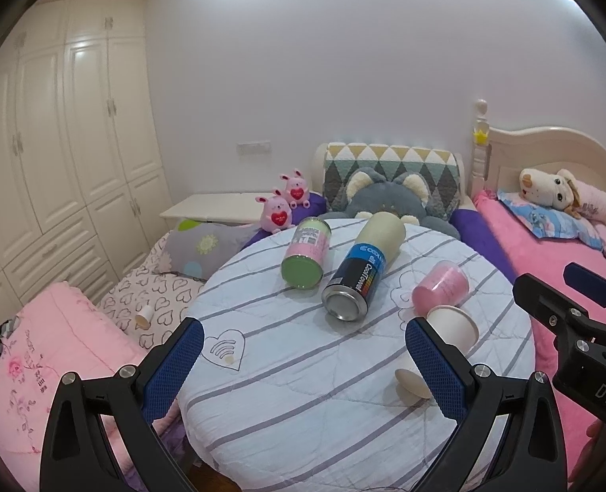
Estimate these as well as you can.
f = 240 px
Point (478, 348) nearer to the lens than point (132, 198)?
Answer: yes
How far does point (395, 426) sit from point (416, 279)? Use a full sentence.
Answer: A straight line from point (416, 279) to point (395, 426) would be 248 mm long.
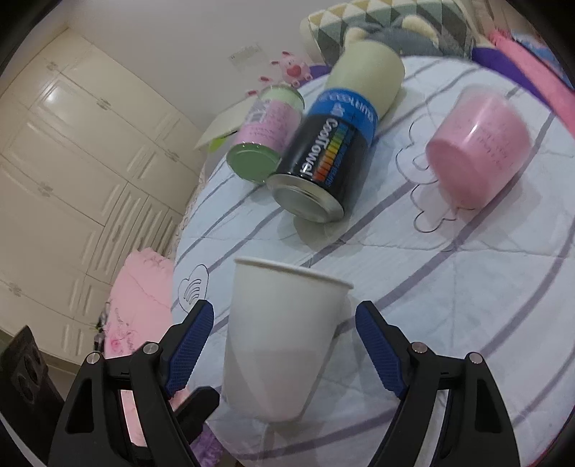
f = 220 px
Point (114, 243) nearer to the lens than point (276, 289)?
Answer: no
How far does point (391, 322) sit from point (289, 275)? Use a full sentence.
Answer: A straight line from point (289, 275) to point (391, 322) would be 74 mm long.
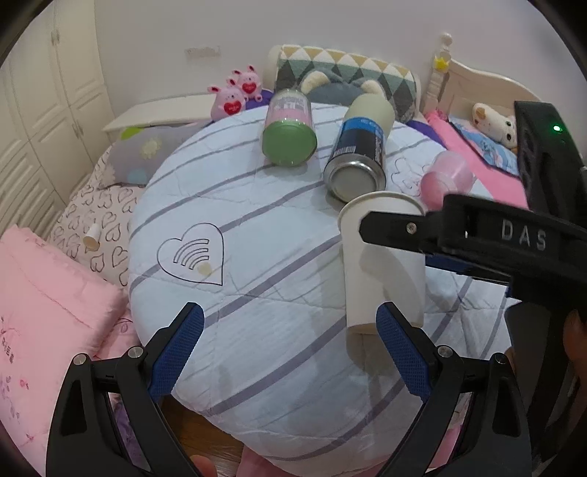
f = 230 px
Point (160, 87) nearer to the lens than point (393, 135)?
Answer: no
How far does point (342, 137) sit from point (290, 239)? Use a full sentence.
Answer: A straight line from point (290, 239) to point (342, 137) would be 132 mm long.
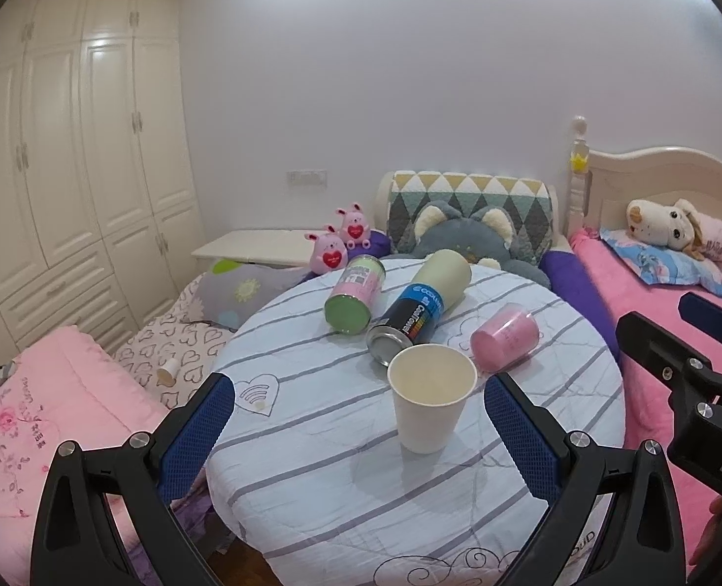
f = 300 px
Point (492, 179) nearer to the lens than point (317, 167)?
Answer: yes
How far does point (492, 179) sit from point (317, 167)? Use a full sentence.
Answer: A straight line from point (317, 167) to point (492, 179) would be 845 mm long.
